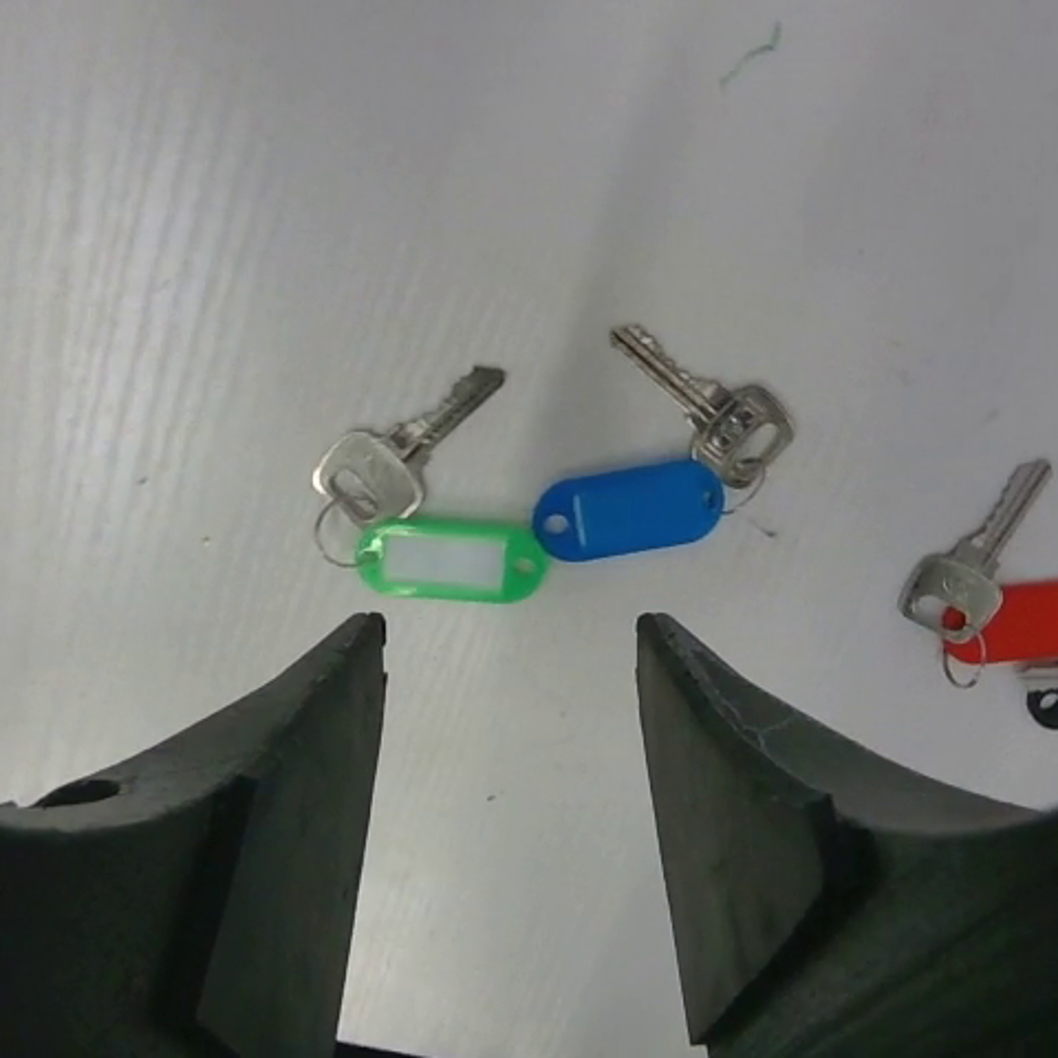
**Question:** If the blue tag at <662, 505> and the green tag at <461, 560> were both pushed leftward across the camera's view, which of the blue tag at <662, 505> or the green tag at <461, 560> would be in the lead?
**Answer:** the green tag

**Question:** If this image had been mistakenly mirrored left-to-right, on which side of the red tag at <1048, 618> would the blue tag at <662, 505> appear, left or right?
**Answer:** right

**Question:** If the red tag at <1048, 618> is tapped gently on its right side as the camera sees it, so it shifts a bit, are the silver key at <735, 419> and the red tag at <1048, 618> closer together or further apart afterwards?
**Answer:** closer together

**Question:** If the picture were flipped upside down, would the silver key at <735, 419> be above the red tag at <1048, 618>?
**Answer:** no

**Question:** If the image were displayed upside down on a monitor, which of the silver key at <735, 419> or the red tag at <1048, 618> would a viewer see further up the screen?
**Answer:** the red tag

